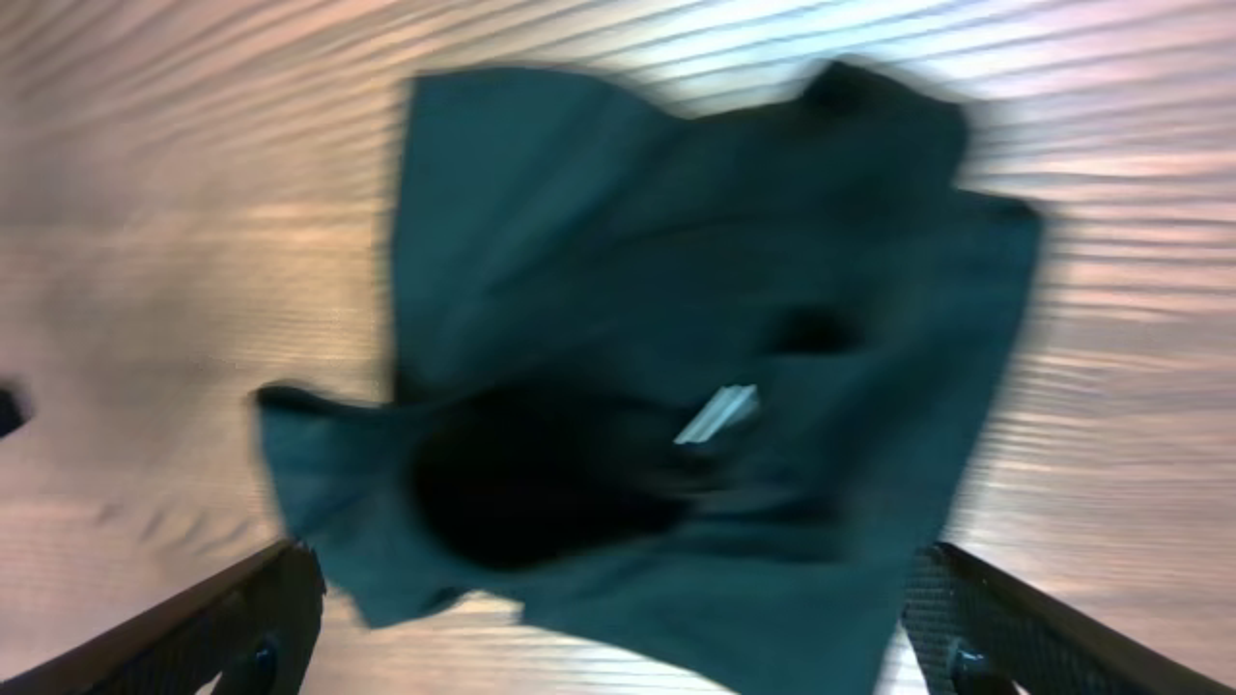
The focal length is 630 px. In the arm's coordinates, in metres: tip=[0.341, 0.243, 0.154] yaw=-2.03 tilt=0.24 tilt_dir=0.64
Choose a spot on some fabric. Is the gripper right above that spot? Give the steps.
Fabric: at (649, 257)
Where the gripper would land: (698, 319)
Offset right in the image ≈ -0.018 m
Offset up in the image ≈ 0.021 m
Image right, in the arm's axes = (cos(yaw), sin(yaw)) = (cos(-2.03), sin(-2.03)) = (-0.443, -0.896)
Image up, in the arm's axes = (-sin(yaw), cos(yaw)) = (0.896, -0.443)
Move = offset right × image right + offset up × image up = -0.018 × (-0.443, -0.896) + 0.021 × (0.896, -0.443) = (0.027, 0.007) m
New position = tip + move = (0.341, 0.243) + (0.027, 0.007) = (0.368, 0.250) m
Distance to move = √(0.027² + 0.007²) = 0.028 m
Lined up (within 0.02 m)? 0.028 ≥ 0.02, so no
